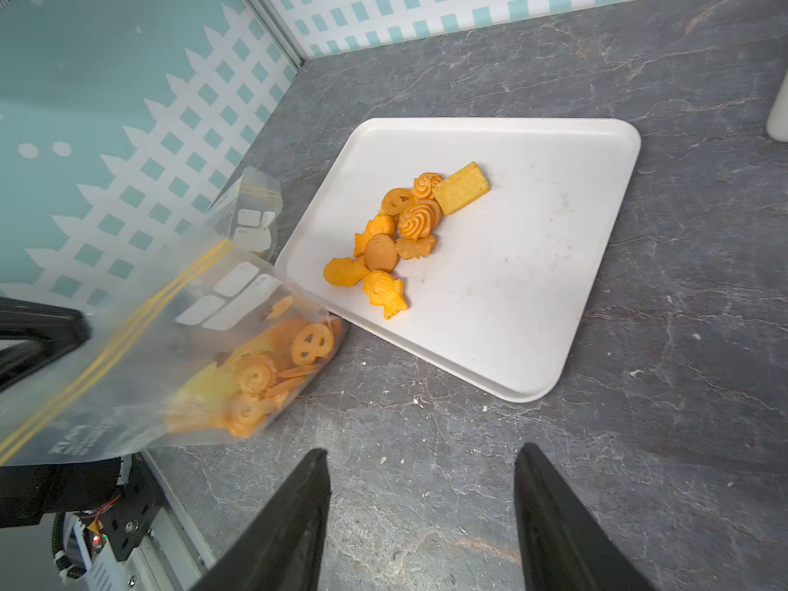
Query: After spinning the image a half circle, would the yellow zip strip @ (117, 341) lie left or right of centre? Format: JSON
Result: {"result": "right"}
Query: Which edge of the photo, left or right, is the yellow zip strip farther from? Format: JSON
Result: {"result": "right"}
